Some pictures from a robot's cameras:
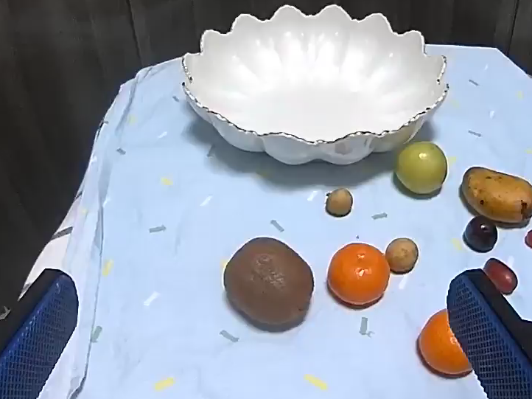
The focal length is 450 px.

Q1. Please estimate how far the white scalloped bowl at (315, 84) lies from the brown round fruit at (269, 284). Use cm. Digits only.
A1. 31.9

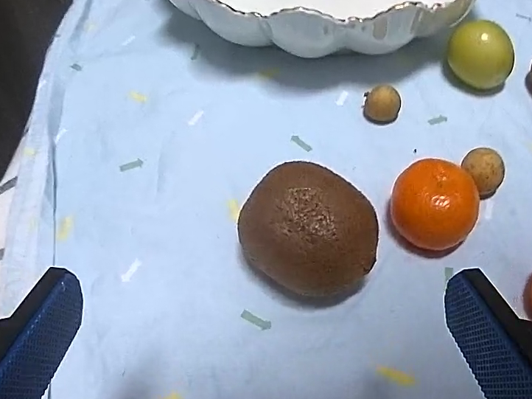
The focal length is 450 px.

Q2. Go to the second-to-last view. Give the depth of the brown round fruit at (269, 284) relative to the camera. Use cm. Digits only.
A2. 28.1

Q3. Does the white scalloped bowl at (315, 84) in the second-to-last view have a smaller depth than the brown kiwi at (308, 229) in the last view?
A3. no

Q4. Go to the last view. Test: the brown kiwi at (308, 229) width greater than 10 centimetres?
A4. no

